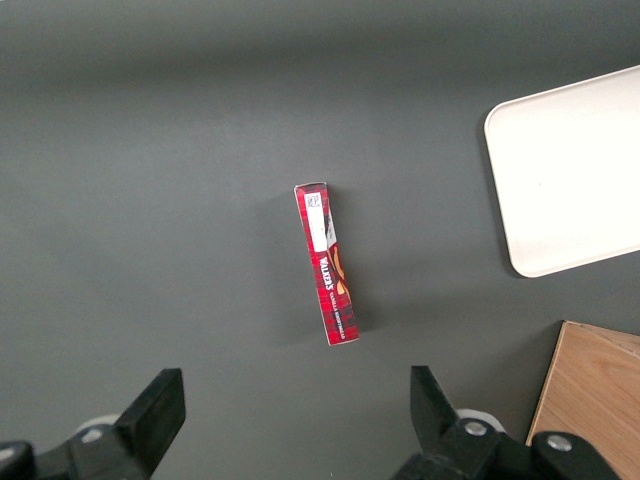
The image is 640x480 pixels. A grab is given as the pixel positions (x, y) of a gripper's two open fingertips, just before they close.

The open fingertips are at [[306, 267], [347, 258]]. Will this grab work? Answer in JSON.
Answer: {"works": true}

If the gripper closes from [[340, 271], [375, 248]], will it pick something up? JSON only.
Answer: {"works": false, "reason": "finger_hits_object"}

